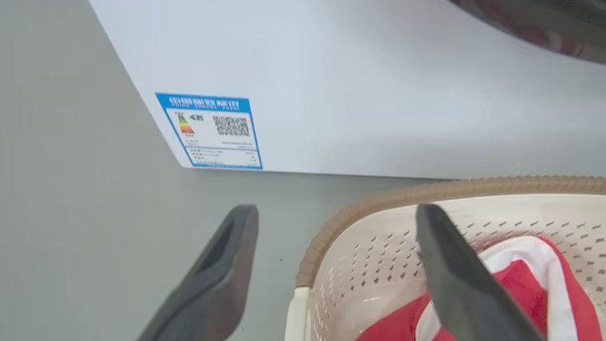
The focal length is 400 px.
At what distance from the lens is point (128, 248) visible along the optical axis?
40.1 cm

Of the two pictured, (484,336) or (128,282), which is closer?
(484,336)

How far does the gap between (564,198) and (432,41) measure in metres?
0.152

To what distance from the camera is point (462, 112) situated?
0.969ft

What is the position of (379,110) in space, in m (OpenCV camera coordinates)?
(0.060, -0.046, 0.305)

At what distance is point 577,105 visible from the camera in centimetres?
27.1

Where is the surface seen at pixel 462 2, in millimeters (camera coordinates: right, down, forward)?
(73, -77, 174)

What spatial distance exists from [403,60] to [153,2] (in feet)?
0.504

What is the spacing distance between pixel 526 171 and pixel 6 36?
2.177ft

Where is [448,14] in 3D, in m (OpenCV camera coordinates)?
(0.081, -0.088, 0.214)

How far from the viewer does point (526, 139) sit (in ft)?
1.040

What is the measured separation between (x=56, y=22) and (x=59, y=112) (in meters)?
0.160

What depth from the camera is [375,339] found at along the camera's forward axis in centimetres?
32.2

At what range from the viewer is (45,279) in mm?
391

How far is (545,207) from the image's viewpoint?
27.7 cm

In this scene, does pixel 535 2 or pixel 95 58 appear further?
pixel 95 58

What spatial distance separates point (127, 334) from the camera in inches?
14.27

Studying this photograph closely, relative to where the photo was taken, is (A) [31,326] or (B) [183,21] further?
(A) [31,326]

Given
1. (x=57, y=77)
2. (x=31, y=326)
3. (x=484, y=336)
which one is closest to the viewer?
(x=484, y=336)

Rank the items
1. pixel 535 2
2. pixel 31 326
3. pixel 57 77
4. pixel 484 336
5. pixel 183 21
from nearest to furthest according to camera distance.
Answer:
pixel 484 336 < pixel 535 2 < pixel 183 21 < pixel 31 326 < pixel 57 77

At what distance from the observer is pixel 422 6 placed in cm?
21.2

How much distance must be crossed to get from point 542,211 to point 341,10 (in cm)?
20.4

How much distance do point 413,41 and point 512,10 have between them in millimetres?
70
